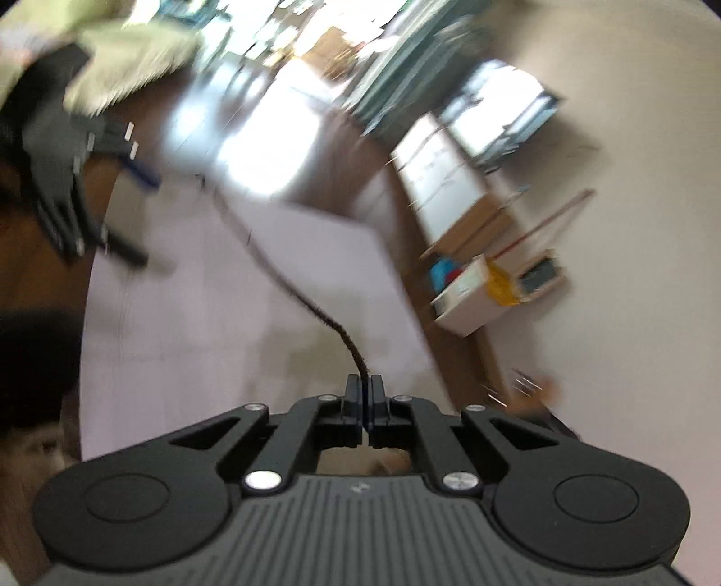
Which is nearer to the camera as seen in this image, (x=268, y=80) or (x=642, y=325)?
(x=642, y=325)

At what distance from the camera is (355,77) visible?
3199mm

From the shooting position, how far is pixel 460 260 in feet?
6.831

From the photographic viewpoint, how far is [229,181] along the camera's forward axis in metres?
1.515

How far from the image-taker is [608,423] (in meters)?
1.082

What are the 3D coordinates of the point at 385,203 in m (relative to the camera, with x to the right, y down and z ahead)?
(0.168, -0.729, 2.327)

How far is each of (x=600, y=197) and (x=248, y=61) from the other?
3.495m

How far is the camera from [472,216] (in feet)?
6.053

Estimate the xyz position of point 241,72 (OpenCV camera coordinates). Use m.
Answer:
(-1.194, -2.302, 2.568)

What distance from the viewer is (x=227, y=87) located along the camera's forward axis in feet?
7.238

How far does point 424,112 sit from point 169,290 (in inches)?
131.86

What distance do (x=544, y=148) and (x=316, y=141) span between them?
5.509ft

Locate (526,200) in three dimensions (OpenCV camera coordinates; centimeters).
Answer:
(102.0, -65.3, 182.9)

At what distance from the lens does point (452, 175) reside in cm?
202.5

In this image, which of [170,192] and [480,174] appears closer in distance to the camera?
[170,192]

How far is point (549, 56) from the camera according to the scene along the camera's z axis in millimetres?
1826

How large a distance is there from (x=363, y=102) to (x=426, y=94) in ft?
2.393

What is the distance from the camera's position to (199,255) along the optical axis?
0.296 m

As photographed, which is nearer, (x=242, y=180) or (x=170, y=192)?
(x=170, y=192)

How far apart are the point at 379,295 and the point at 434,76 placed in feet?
10.416

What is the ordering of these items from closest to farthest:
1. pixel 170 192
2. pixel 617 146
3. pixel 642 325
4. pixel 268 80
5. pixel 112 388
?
pixel 112 388, pixel 170 192, pixel 642 325, pixel 617 146, pixel 268 80

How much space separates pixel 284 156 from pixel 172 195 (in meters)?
1.876

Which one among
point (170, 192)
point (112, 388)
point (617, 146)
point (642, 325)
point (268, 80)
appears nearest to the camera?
point (112, 388)
